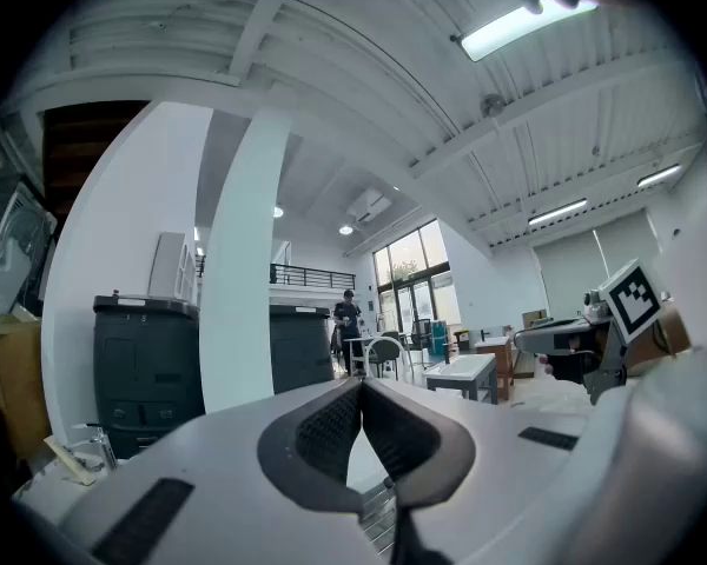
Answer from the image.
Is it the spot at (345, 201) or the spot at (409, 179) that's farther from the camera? The spot at (345, 201).
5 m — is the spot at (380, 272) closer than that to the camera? Nope.
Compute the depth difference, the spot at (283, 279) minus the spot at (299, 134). 5.33 m.
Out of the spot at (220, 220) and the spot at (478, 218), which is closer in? The spot at (220, 220).
